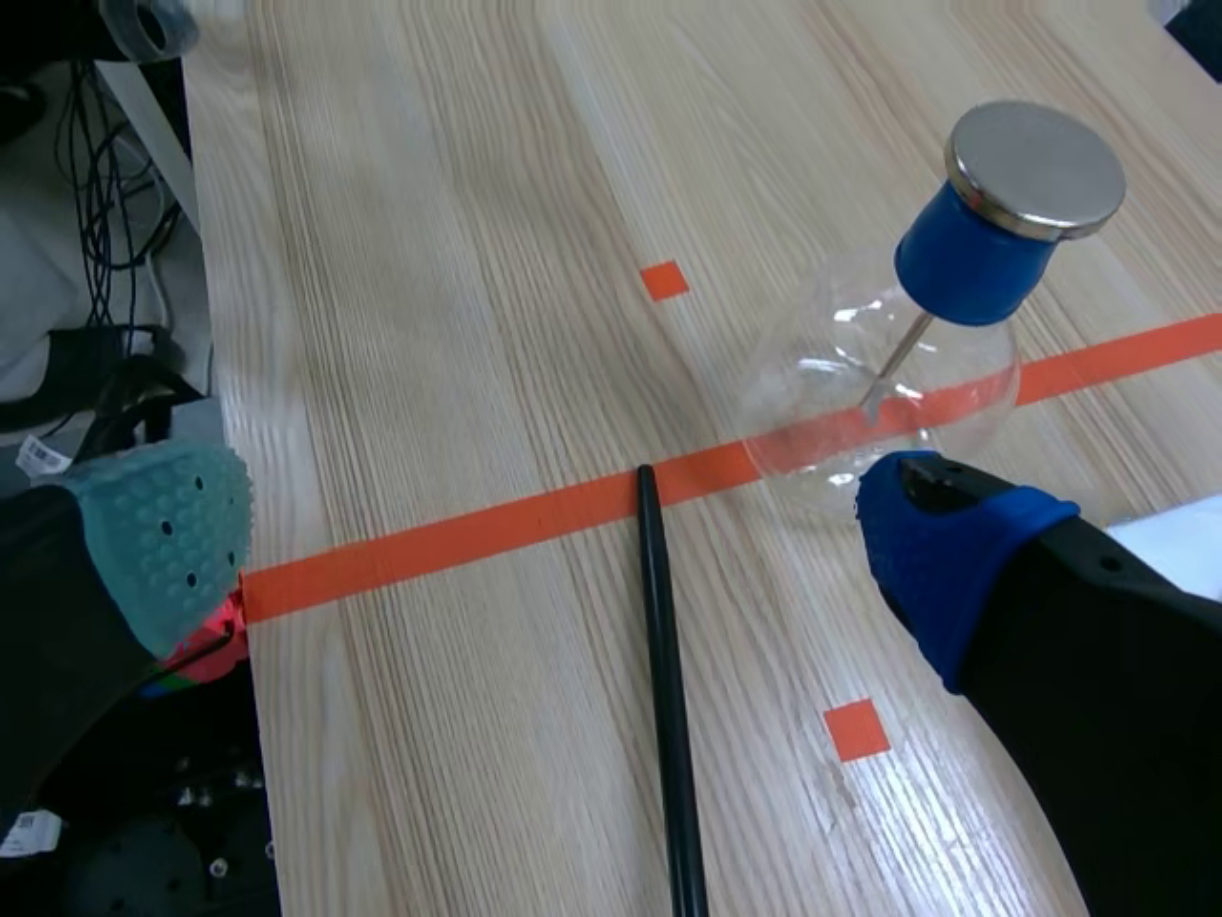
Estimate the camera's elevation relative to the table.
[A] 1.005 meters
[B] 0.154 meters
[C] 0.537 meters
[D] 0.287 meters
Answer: [D]
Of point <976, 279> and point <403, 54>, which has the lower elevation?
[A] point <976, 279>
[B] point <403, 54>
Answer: [B]
